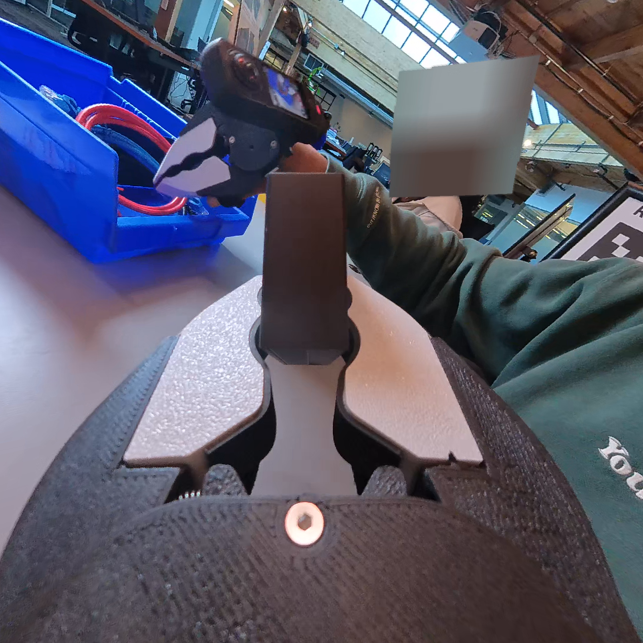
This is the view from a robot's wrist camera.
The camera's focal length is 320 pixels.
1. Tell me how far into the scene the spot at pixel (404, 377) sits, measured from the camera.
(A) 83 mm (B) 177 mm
A
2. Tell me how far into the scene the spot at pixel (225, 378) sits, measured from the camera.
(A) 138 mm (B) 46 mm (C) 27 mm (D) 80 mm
D
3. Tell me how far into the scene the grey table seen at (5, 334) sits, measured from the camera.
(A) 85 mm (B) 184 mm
B
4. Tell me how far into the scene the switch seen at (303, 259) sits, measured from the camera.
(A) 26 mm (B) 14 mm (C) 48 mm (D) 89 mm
D
